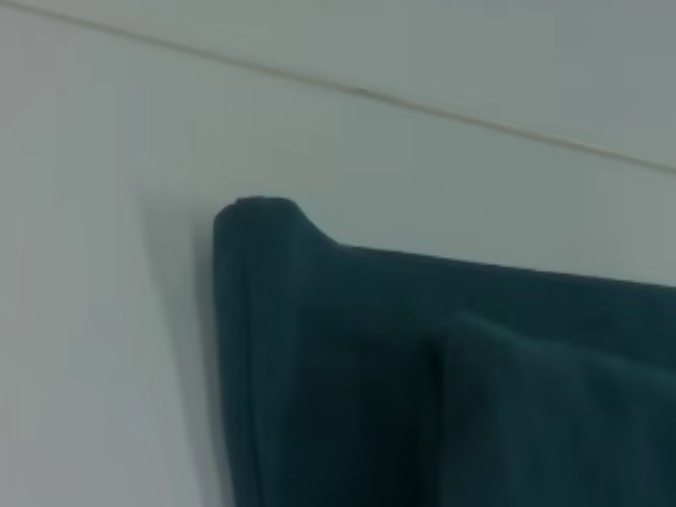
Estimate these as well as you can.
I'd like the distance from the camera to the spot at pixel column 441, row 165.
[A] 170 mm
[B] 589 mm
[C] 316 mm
C
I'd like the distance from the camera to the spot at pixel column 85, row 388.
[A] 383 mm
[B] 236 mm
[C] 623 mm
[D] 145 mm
B
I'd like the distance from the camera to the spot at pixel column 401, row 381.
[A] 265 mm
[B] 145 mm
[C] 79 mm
A
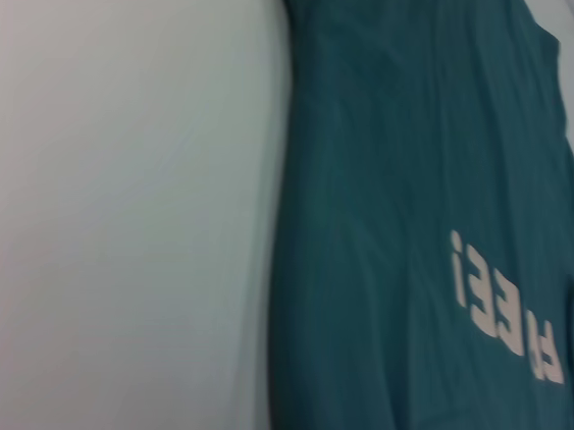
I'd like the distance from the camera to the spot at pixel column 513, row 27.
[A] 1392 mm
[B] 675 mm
B
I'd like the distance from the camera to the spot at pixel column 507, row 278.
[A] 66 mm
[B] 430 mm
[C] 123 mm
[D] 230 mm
B
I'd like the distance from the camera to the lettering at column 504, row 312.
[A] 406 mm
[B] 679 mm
A
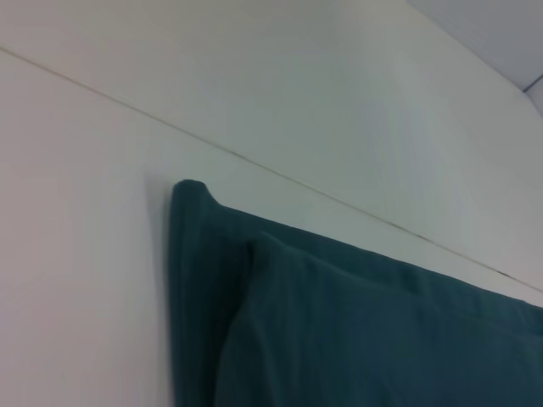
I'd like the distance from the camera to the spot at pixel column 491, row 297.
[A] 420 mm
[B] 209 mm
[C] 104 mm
A
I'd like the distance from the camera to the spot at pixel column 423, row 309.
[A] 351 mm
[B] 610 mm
A
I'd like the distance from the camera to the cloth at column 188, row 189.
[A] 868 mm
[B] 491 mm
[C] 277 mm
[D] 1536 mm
C
